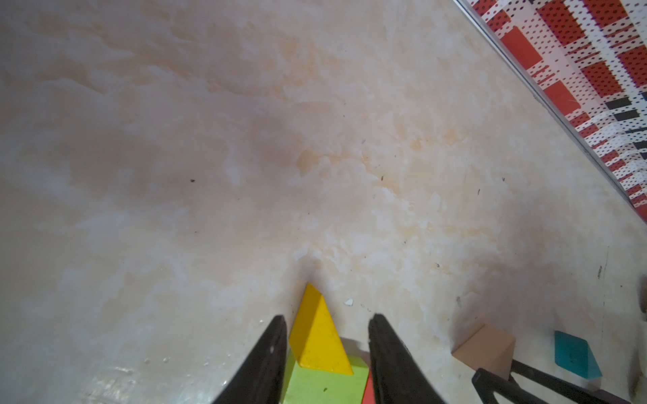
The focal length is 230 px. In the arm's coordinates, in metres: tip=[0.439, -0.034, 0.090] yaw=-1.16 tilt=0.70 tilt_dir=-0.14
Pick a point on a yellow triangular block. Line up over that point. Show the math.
Yellow triangular block: pixel (317, 339)
Going straight down, the gripper lands at: (284, 286)
Gap right in the picture ≈ 0.014 m
Gap up in the picture ≈ -0.025 m
Picture right, in the arm's axes = (cos(yaw), sin(yaw)) = (cos(-1.16), sin(-1.16)) = (0.399, -0.917)
Picture up, in the arm's axes = (-sin(yaw), cos(yaw)) = (0.917, 0.399)
Move = gap right × picture right + gap up × picture up = 0.014 × (0.399, -0.917) + (-0.025) × (0.917, 0.399) = (-0.017, -0.023) m
Goal = tip + move = (0.439, -0.034) + (-0.017, -0.023) = (0.422, -0.057) m
Length of the move = √((-0.017)² + (-0.023)²) = 0.029 m
Already lined up (within 0.02 m)? 0.029 ≥ 0.02, so no
